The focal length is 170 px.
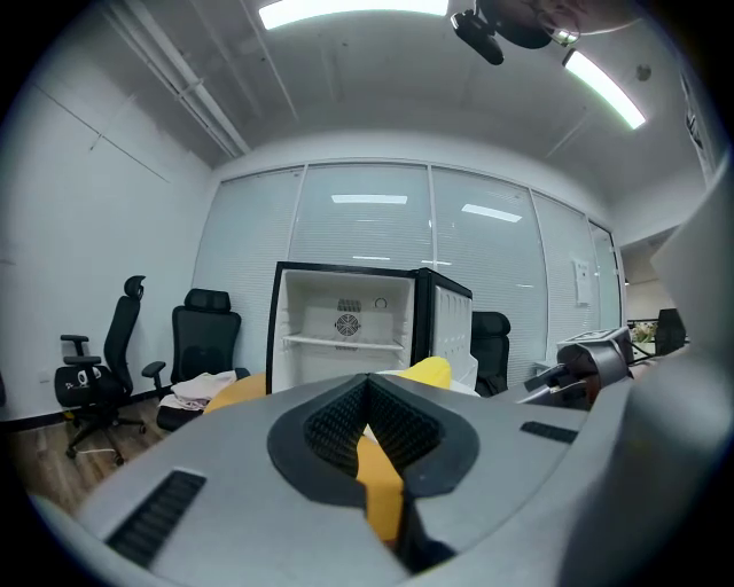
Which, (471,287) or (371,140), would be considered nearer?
(471,287)

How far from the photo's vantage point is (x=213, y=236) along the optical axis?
1301 mm

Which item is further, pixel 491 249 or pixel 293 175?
pixel 293 175

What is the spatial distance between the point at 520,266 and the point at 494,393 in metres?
1.029

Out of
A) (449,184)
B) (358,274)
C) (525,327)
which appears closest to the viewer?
(358,274)

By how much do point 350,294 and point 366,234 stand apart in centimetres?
71.0

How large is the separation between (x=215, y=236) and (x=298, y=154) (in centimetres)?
114.4

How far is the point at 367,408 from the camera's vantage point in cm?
9.8

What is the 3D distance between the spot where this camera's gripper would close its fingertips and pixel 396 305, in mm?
520

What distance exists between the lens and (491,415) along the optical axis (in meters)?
0.052

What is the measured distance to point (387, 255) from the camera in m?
1.185

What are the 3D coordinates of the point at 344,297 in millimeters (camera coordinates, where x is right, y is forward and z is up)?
(-83, 648, -23)

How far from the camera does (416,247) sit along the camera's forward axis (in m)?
1.180

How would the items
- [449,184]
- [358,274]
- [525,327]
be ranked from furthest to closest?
[449,184] > [525,327] > [358,274]

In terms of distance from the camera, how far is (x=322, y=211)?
126.4 cm

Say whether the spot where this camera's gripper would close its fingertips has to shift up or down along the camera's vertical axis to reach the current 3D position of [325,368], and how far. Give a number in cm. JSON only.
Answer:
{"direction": "down", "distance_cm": 23.4}

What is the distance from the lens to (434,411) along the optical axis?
61mm

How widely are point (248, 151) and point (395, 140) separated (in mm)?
1672

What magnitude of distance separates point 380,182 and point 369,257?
669 millimetres

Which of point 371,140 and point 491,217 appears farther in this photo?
point 371,140

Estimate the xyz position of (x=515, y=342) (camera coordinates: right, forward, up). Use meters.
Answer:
(1.127, 1.044, -0.385)

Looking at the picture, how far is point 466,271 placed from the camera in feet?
3.728

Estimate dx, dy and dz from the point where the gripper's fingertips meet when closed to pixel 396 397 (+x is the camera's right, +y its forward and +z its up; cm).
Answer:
(0.7, -3.2, 0.0)

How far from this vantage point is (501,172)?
48.83 inches

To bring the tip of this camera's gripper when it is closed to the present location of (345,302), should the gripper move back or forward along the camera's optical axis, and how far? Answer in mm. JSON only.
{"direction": "forward", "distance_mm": 536}

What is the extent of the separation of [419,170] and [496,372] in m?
1.637

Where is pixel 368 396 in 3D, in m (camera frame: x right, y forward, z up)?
(0.001, 0.099, -0.066)
